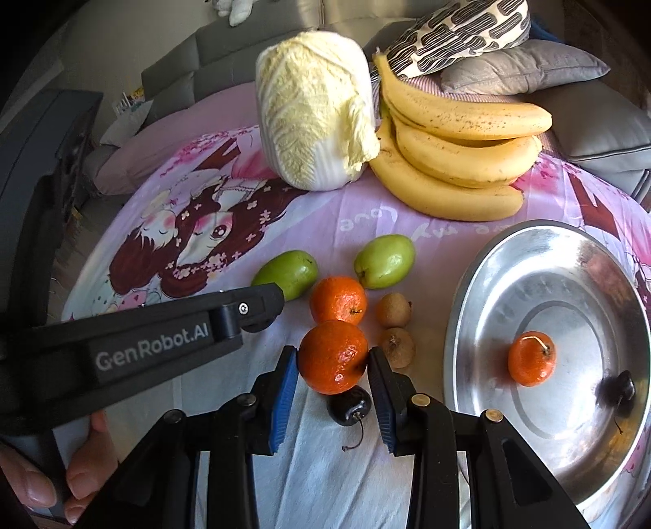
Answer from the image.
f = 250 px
Find the depth of point 233,361. Measure in centimetres.
Approx. 18.1 centimeters.
Determine whether point 196,369 is positioned farther from the camera than point 248,415.
Yes.
which is deeper point 223,175 or point 349,177
Point 223,175.
